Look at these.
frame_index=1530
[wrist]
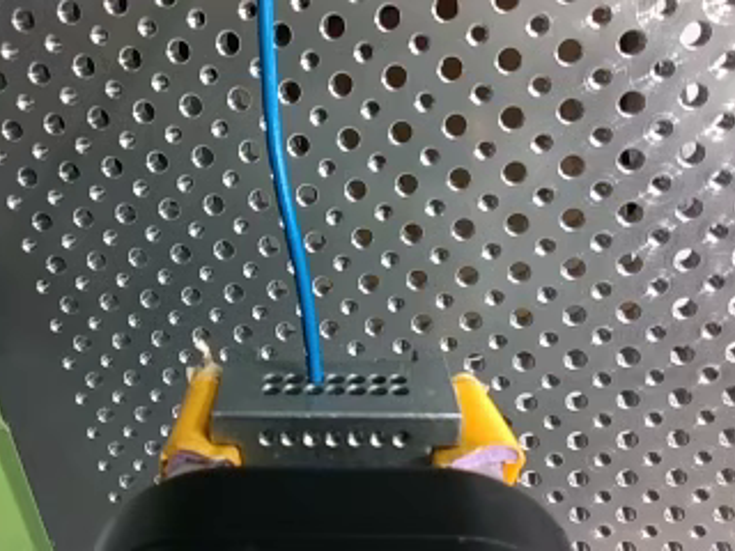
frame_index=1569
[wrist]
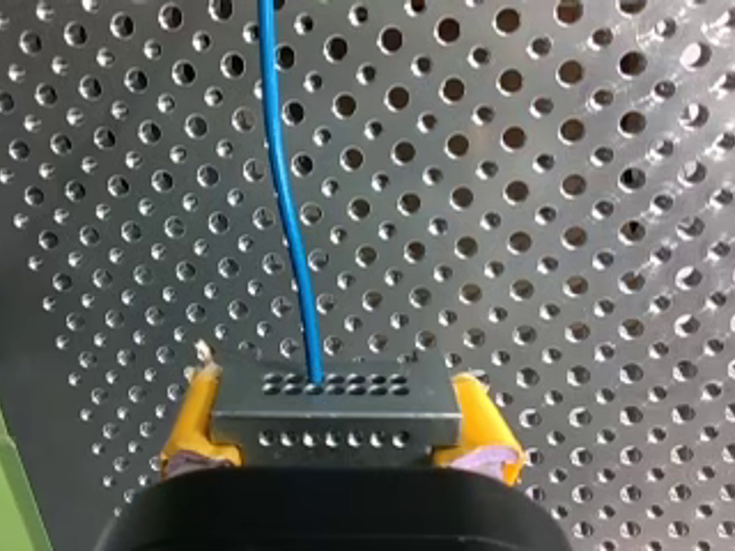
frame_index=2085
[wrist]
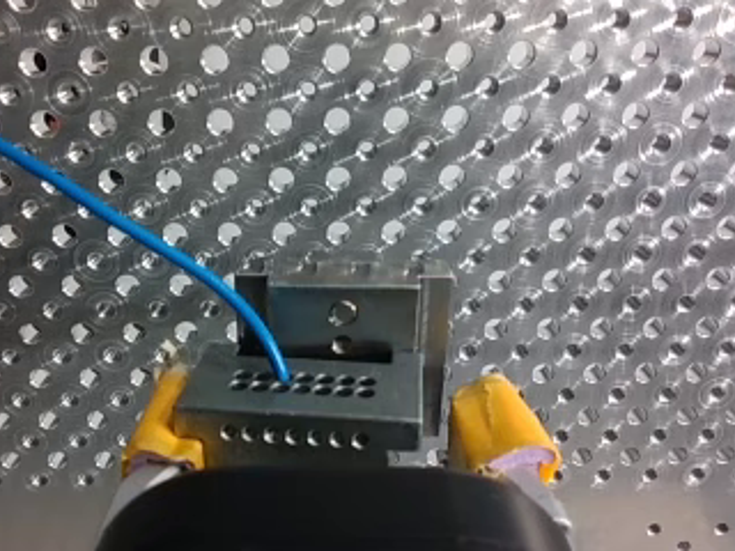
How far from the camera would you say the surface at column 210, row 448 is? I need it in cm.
11.6
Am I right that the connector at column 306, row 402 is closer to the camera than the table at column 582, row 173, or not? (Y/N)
Y
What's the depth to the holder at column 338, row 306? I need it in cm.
12.5
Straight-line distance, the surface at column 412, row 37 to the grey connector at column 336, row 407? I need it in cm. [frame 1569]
17.4
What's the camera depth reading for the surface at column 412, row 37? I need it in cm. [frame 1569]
25.0
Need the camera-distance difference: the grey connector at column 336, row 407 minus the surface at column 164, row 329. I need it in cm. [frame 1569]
-19.4
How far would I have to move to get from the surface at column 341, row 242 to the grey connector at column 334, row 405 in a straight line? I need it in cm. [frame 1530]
17.0
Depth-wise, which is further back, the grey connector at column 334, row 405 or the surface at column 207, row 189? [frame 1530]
surface at column 207, row 189
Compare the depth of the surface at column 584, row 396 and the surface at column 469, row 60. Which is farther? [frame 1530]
surface at column 584, row 396
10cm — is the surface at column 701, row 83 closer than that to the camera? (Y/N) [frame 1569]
N
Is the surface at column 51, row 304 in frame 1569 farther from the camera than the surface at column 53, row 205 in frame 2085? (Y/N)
Y
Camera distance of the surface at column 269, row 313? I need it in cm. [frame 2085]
12.6
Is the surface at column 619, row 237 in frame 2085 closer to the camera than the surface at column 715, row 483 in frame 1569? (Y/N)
Y
